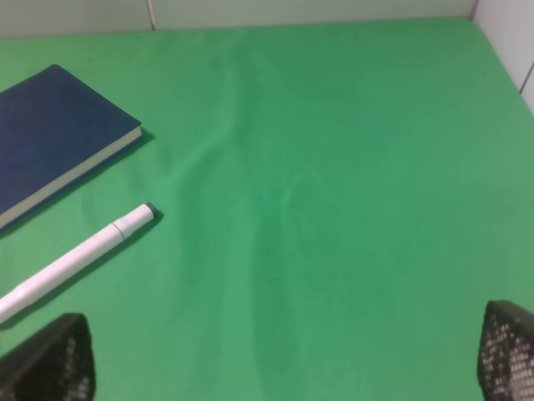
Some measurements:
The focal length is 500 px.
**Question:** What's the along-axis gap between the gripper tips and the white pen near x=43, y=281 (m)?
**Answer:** 0.243 m

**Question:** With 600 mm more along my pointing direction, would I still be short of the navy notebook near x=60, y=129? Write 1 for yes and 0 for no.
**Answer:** 0

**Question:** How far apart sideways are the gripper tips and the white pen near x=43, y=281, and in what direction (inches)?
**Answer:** left by 6.9 in

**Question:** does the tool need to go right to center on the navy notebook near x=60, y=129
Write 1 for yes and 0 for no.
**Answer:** 0

